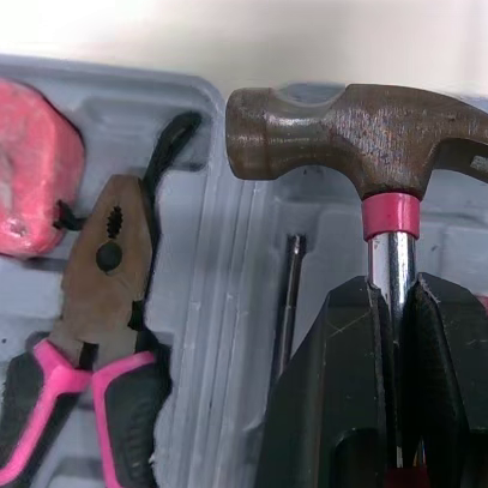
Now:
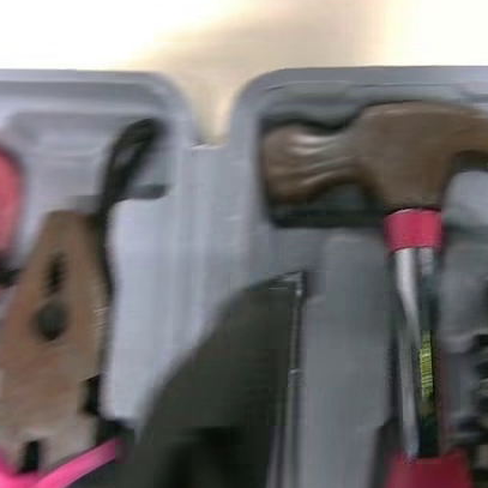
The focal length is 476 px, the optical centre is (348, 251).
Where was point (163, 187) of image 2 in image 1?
[200, 164]
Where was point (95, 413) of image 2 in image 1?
[138, 328]
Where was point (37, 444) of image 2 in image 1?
[94, 346]
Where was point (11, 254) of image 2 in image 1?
[75, 206]
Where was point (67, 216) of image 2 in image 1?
[127, 179]
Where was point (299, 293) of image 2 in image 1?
[296, 251]
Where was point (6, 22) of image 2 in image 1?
[75, 23]
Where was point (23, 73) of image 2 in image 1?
[98, 68]
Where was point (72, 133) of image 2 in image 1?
[130, 117]
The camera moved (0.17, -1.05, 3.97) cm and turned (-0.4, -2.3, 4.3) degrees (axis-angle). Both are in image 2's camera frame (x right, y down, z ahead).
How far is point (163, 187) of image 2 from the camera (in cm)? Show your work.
Same point in image 1: (200, 164)
Lens distortion: small
Without the rotation = (200, 164) rotated by (0.4, 2.3, -4.3) degrees = (214, 172)
Disparity in x = 214 - 163 = 51 px
Pixels from centre = 214 - 348 = -134 px
Depth = (focal length * move right - pixels from centre * move ahead) / disparity = (476 * 0.17 - (-134) * 3.97) / 51 = (80.92 - (-531.98)) / 51 = 612.9 / 51 = 12.0 cm
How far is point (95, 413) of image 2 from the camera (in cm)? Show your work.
Same point in image 1: (138, 328)
Lens distortion: small
Without the rotation = (138, 328) rotated by (0.4, 2.3, -4.3) degrees = (167, 338)
Disparity in y = 338 - 413 = -75 px
Pixels from centre = 338 - 251 = 87 px
Depth = (focal length * move down - pixels from centre * move ahead) / disparity = (476 * (-1.05) - 87 * 3.97) / (-75) = (-499.8 - 345.39) / (-75) = -845.19 / (-75) = 11.3 cm
